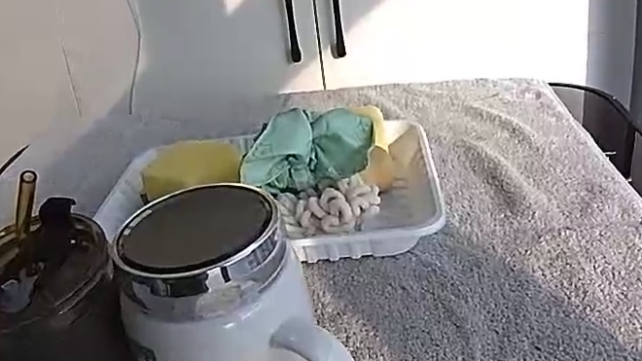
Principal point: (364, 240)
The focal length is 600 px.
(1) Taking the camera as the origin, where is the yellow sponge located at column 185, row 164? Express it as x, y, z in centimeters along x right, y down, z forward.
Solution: (-14.7, -7.9, 45.9)
